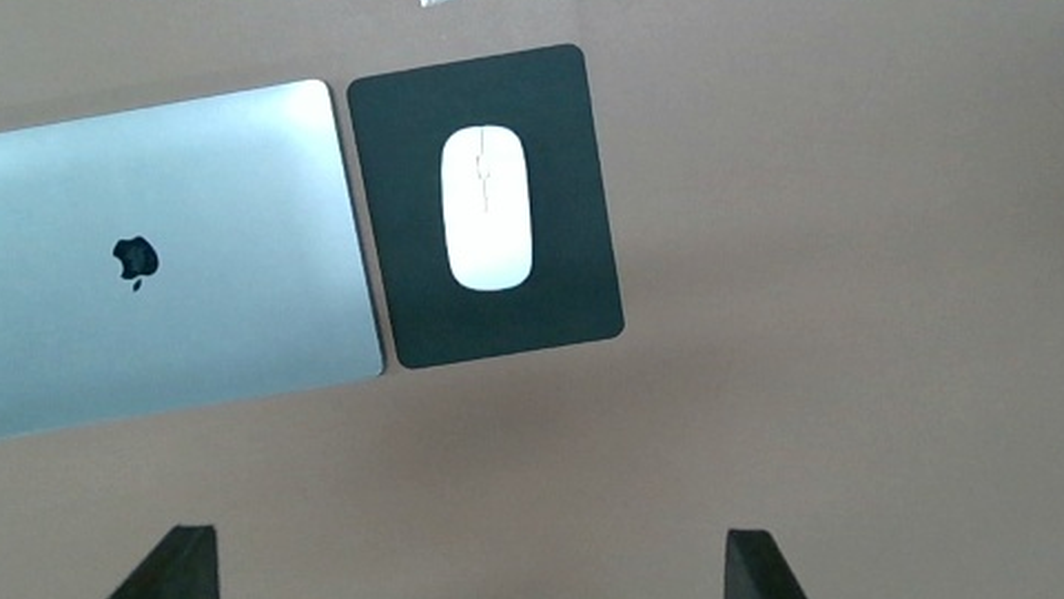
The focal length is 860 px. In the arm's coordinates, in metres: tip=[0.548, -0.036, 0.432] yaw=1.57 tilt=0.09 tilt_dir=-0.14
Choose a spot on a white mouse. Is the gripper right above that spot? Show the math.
White mouse: pixel (484, 158)
Going straight down, the gripper lands at: (520, 205)
Gap right in the picture ≈ -0.024 m
Gap up in the picture ≈ 0.032 m
Picture right, in the arm's axes = (cos(yaw), sin(yaw)) = (cos(1.57), sin(1.57)) = (0.001, 1.000)
Picture up, in the arm's axes = (-sin(yaw), cos(yaw)) = (-1.000, 0.001)
Move = gap right × picture right + gap up × picture up = -0.024 × (0.001, 1.000) + 0.032 × (-1.000, 0.001) = (-0.032, -0.024) m
Goal = tip + move = (0.548, -0.036) + (-0.032, -0.024) = (0.516, -0.060) m
Length of the move = √((-0.032)² + (-0.024)²) = 0.040 m
Lined up (within 0.02 m)? 0.040 ≥ 0.02, so no
